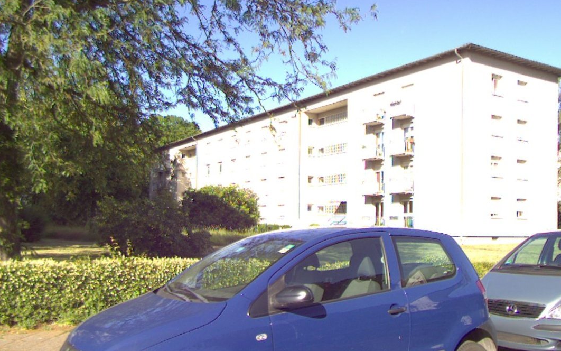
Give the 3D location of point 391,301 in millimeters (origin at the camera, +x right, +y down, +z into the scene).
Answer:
(854, 931, 4000)

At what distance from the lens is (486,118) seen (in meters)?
37.4

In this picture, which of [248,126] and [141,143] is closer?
[141,143]

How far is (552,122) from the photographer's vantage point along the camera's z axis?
42002mm

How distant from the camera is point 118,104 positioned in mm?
13482

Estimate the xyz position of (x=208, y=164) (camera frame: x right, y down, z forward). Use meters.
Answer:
(-9.43, -1.33, 67.44)

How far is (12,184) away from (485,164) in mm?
33283

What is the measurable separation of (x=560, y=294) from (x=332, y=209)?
43.3 metres

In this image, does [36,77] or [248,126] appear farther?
[248,126]

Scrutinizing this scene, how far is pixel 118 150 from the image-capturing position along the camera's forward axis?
14345 millimetres

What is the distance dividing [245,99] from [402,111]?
29320 mm

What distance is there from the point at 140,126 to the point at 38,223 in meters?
14.6

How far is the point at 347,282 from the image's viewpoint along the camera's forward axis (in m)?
4.37

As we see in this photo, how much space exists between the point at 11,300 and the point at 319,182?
44.9m

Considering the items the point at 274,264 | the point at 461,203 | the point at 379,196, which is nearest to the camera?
the point at 274,264

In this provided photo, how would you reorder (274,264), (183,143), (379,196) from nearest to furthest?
(274,264) < (379,196) < (183,143)

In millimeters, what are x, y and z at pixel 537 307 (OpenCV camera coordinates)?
(2917, 1455, 6015)

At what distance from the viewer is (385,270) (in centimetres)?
413

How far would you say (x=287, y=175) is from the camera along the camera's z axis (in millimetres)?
52661

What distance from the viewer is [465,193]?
117 ft

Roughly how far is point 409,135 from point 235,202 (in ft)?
47.1

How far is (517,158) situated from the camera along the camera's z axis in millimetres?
39662

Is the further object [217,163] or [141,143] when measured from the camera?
[217,163]
